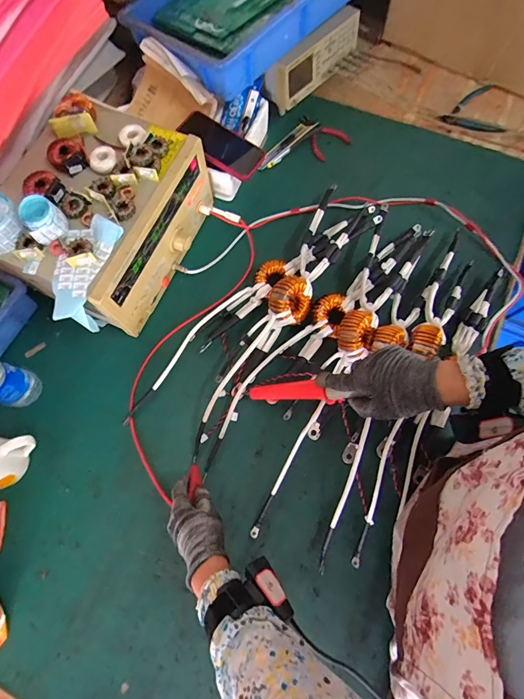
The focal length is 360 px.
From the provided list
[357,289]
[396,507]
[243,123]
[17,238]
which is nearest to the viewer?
[17,238]

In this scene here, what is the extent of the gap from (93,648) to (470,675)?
1.790ft

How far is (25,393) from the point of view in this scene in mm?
596

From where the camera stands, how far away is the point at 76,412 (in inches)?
25.37

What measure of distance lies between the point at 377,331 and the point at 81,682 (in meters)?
0.677

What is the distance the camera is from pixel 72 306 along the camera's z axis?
0.511 meters

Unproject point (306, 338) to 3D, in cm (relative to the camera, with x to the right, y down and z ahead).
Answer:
(8.0, -2.1, 65.6)

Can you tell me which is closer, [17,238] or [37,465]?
[17,238]

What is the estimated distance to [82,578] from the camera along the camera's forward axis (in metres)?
0.557

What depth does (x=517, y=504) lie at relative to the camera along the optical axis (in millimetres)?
223

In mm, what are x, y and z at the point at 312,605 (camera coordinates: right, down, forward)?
(74, 379, 546)

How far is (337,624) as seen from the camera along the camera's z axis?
537mm

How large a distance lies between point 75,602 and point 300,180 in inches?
34.74

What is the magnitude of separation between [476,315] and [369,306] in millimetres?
202

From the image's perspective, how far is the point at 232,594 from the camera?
0.390m

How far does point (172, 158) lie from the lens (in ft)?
1.864

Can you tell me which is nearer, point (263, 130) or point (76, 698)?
point (76, 698)

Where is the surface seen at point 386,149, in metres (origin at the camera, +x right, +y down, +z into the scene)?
(0.281, -0.454, 0.817)

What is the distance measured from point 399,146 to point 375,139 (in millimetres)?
56

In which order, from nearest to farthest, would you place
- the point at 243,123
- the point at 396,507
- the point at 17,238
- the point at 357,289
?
1. the point at 17,238
2. the point at 396,507
3. the point at 357,289
4. the point at 243,123

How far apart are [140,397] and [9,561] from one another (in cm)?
31.5

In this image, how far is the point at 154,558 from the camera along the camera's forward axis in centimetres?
56.5
